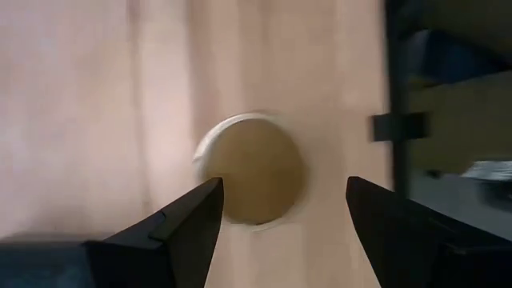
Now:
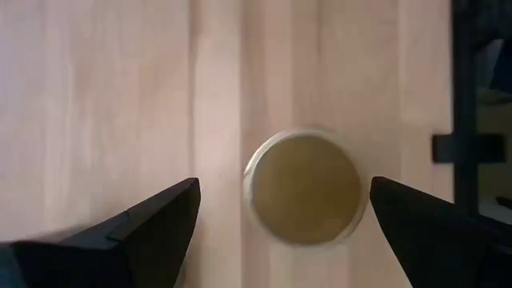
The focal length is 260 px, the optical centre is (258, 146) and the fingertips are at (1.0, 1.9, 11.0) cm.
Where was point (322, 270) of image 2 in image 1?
[276, 245]
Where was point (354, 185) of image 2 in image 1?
[298, 164]
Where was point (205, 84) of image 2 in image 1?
[150, 74]
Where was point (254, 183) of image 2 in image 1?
[207, 168]
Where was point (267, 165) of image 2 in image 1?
[218, 150]
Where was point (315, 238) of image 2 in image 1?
[268, 216]
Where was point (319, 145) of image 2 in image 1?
[266, 128]
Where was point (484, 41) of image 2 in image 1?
[409, 29]
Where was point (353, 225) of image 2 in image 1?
[299, 201]
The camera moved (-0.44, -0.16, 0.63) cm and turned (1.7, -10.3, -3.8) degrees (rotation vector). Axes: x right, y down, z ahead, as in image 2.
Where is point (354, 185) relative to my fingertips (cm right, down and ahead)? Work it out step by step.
Match in image 1: (298, 164)
Lens distortion: small
With the camera's turn undone = (298, 164) rotated by (-1.7, 10.3, 3.8) degrees = (346, 177)
Parallax in x = 346 - 354 = -8 px, too small to triangulate
Estimated depth ≈ 11.5 cm
Right of the camera = (x - centre x) × depth / focal length = (354 - 258) × 11.5 / 260 = 4.2 cm
Down from the camera = (y - centre y) × depth / focal length = (185 - 146) × 11.5 / 260 = 1.7 cm
From the fingertips = (right, down, depth) - fingertips = (4.2, 1.7, 11.5) - (1.0, 1.9, 11.0) = (3.2, -0.2, 0.5) cm
Between the fingers? maybe
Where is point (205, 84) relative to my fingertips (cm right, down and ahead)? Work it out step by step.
Match in image 1: (150, 74)
Lens distortion: small
With the camera's turn undone = (150, 74) rotated by (-1.7, 10.3, 3.8) degrees = (206, 81)
Parallax in y = 81 - 84 = -3 px, too small to triangulate
Estimated depth ≈ 23.3 cm
Right of the camera = (x - centre x) × depth / focal length = (205 - 258) × 23.3 / 260 = -4.7 cm
Down from the camera = (y - centre y) × depth / focal length = (84 - 146) × 23.3 / 260 = -5.6 cm
From the fingertips = (right, down, depth) - fingertips = (-4.7, -5.6, 23.3) - (1.0, 1.9, 11.0) = (-5.7, -7.5, 12.3) cm
Between the fingers? no
